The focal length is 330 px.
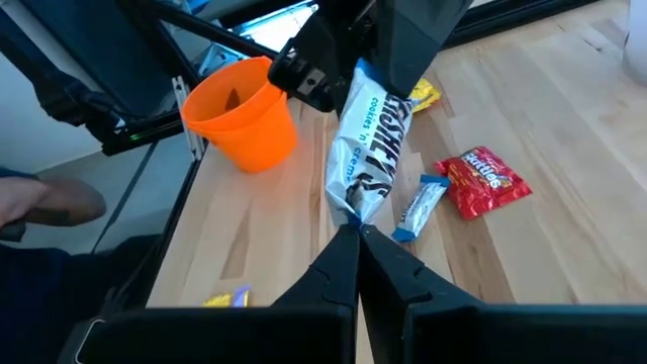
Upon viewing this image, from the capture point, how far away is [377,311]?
80mm

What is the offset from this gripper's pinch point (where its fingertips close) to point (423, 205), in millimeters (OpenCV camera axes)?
(83, 5, 223)

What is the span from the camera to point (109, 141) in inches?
26.81

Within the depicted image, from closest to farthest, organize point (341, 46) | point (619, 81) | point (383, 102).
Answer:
1. point (383, 102)
2. point (341, 46)
3. point (619, 81)

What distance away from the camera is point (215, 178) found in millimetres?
528

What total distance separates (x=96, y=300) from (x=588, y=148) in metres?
0.623

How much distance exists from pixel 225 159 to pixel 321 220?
24.7cm

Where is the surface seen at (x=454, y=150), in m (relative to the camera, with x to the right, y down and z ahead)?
(0.149, -0.039, 0.395)

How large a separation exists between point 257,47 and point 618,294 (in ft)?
1.858

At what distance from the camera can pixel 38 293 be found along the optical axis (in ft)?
1.555

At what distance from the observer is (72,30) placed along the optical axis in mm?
2006

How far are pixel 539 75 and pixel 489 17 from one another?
16.4 centimetres

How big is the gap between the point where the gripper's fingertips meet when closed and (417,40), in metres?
0.089

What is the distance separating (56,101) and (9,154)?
6.683ft

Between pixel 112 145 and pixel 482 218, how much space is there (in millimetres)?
717

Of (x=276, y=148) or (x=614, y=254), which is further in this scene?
(x=276, y=148)

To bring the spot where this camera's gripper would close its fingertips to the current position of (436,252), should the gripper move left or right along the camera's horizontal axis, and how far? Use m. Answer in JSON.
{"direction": "right", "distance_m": 0.093}

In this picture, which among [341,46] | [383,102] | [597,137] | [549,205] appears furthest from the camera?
[597,137]

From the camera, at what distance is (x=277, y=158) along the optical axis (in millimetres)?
493

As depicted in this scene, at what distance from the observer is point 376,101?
12.7cm

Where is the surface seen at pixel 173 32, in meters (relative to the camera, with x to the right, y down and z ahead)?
(-0.269, -0.257, 0.560)

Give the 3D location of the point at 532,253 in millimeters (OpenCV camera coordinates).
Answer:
(178, 62, 288)

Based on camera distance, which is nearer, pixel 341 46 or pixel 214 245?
pixel 341 46

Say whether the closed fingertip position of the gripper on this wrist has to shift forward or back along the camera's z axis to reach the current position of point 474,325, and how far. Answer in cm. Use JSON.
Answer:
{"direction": "back", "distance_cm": 7.2}

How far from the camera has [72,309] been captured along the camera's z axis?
45.3cm

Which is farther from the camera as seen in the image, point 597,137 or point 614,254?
point 597,137

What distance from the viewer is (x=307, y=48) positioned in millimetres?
192
